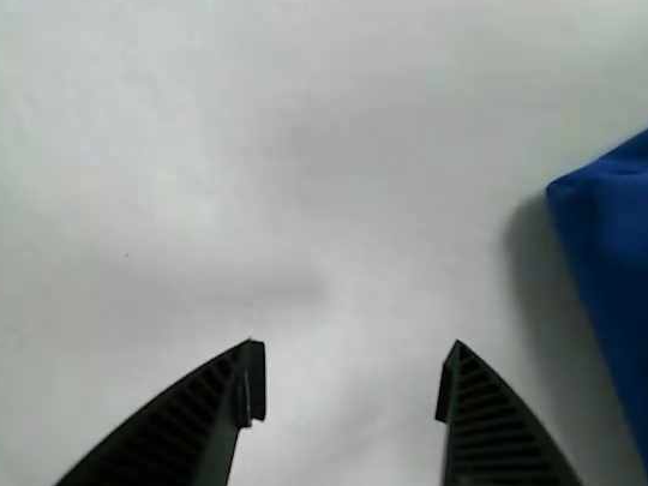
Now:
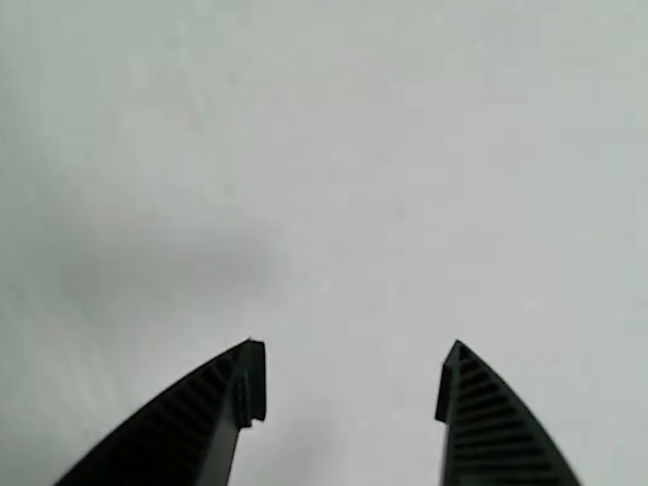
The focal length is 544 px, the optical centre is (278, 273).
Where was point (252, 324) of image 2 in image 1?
[136, 376]
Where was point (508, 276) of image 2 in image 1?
[410, 305]
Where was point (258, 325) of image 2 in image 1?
[143, 377]
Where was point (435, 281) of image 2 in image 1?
[330, 316]
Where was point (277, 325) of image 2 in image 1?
[164, 376]
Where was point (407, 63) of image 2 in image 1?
[268, 75]
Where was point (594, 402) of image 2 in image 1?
hidden
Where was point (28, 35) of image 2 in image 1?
out of view
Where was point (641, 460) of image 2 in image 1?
out of view
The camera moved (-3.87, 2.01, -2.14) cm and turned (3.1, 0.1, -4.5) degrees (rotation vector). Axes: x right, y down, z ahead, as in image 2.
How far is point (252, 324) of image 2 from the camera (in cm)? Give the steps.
Same point in image 1: (136, 376)
Lens distortion: small
With the camera's turn undone = (136, 376) rotated by (-3.1, -0.1, 4.5) degrees = (124, 395)
Disparity in x = 124 - 252 = -128 px
Pixels from centre = 124 - 278 = -154 px
Depth = (focal length * move right - pixels from centre * move ahead) / disparity = (544 * (-3.87) - (-154) * (-2.14)) / (-128) = (-2105.28 - 329.56) / (-128) = -2434.84 / (-128) = 19.0 cm
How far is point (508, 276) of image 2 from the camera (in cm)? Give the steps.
Same point in image 1: (410, 305)
Lens distortion: small
With the camera's turn undone = (410, 305) rotated by (-3.1, -0.1, 4.5) degrees = (406, 345)
Disparity in x = 406 - 508 = -102 px
Pixels from centre = 406 - 278 = 128 px
Depth = (focal length * move right - pixels from centre * move ahead) / disparity = (544 * (-3.87) - 128 * (-2.14)) / (-102) = (-2105.28 - (-273.92)) / (-102) = -1831.36 / (-102) = 18.0 cm
